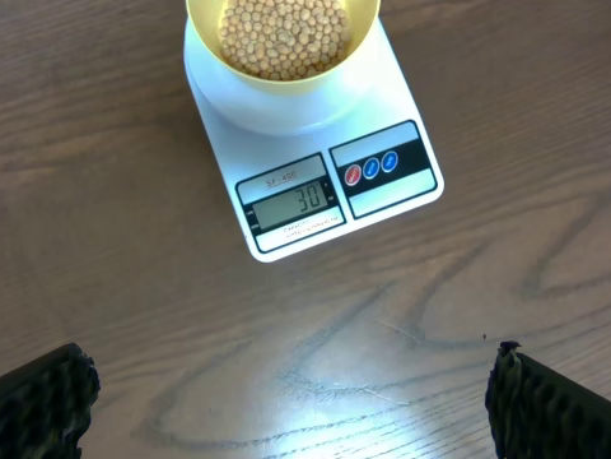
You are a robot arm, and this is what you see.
The spot at pixel column 134, row 423 has a depth from the camera of 0.304 metres.
Seen from the camera, the spot at pixel column 40, row 102 lies at a depth of 0.328 metres.
In the real scene, the spot at pixel column 134, row 423 and the spot at pixel column 600, row 208 are separated by 0.393 metres, point to point.
